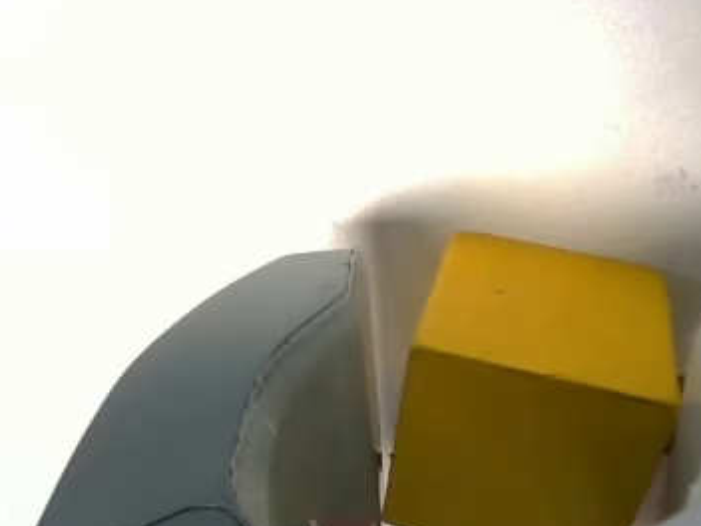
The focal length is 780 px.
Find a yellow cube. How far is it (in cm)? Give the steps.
Location: (538, 407)
Endpoints: (407, 377), (669, 430)
Span in pixels = √((669 - 407)² + (430 - 377)²) = 267 px
Physical span ≈ 3.7 cm
Depth = focal length · physical span / span in pixels = 780 · 3.7 / 267 = 10.8 cm
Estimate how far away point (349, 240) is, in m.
0.156
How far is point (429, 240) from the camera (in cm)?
15.1
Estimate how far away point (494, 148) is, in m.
0.138
